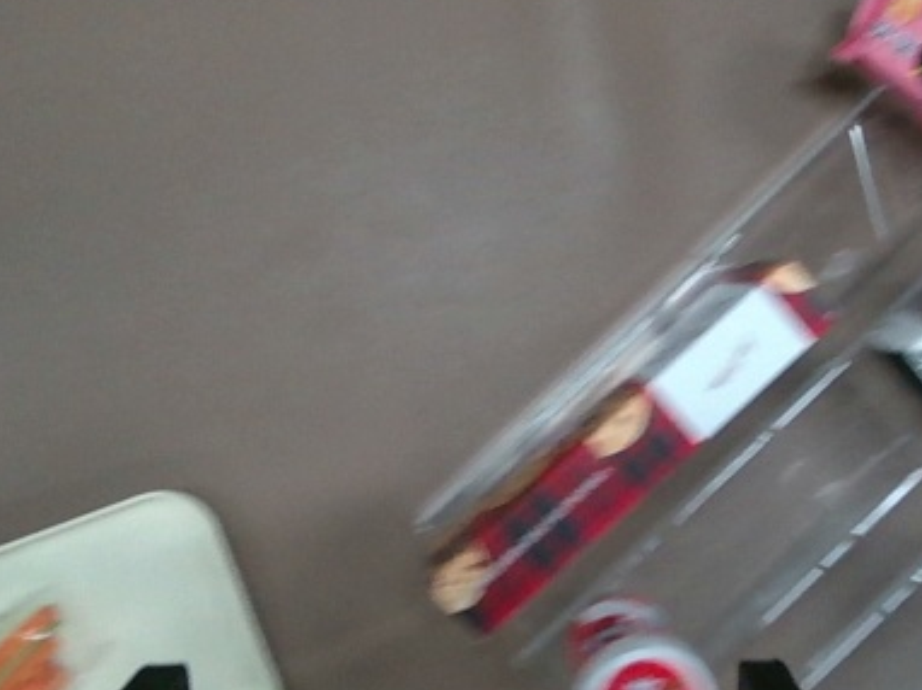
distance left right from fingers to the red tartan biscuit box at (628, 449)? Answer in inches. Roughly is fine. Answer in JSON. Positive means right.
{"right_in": 2}

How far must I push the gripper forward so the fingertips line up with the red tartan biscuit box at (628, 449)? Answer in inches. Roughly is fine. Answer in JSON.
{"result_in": 12}

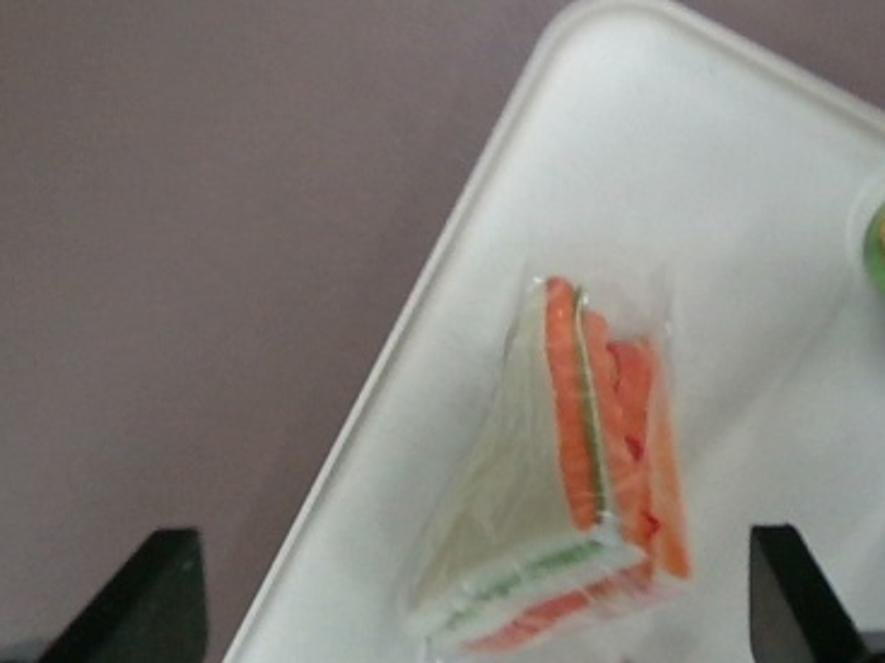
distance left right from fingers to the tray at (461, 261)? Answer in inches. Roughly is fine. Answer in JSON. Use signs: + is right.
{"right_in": -1}

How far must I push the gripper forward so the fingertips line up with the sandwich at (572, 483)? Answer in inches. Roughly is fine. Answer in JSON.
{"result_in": 4}

